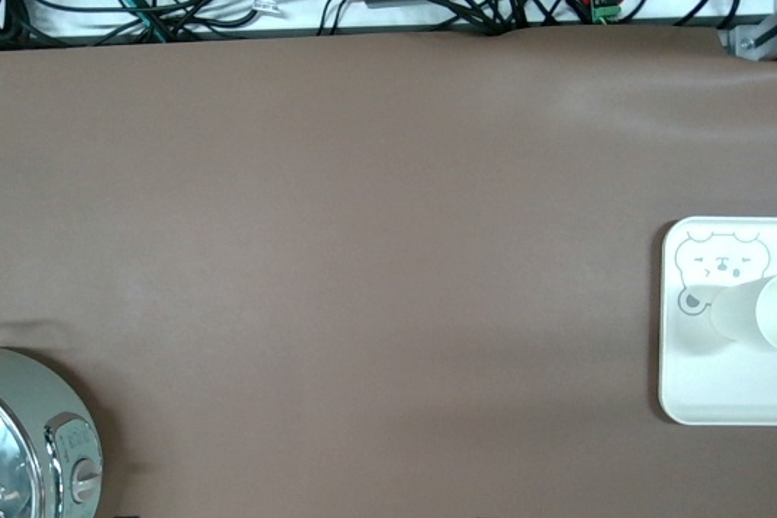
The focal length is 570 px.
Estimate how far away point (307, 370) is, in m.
0.606
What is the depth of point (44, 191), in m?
0.602
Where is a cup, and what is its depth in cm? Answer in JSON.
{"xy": [761, 312], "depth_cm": 51.8}
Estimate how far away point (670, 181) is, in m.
0.602
